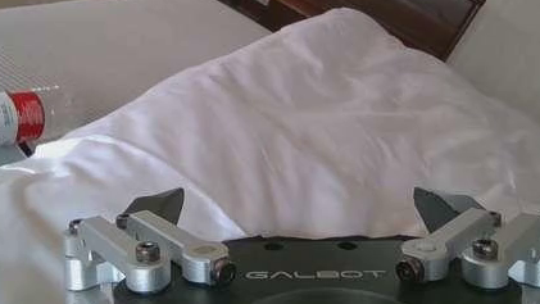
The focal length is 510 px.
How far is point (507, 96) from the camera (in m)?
3.508
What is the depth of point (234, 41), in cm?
143.0
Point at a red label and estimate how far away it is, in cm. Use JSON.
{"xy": [27, 101], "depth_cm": 58.8}
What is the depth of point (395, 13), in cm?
312.3
